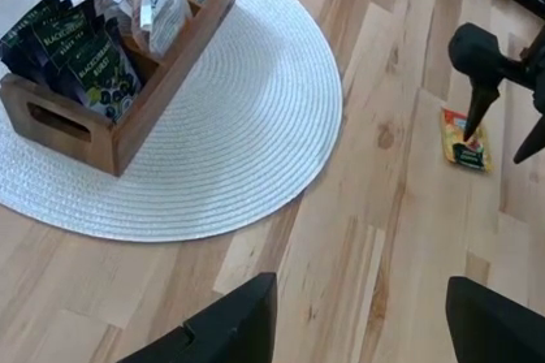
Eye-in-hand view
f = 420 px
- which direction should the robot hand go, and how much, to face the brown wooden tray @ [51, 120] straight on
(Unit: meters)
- 0.204 m to the left; 0.024 m up
